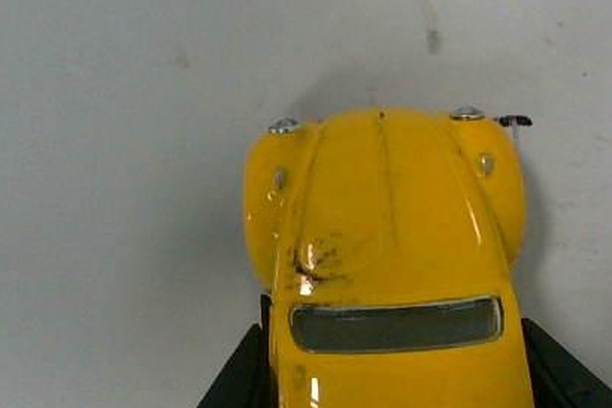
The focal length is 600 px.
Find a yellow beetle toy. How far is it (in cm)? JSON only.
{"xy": [391, 335], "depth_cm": 8.0}
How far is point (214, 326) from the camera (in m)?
0.11
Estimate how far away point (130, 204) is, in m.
0.12
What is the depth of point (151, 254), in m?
0.11
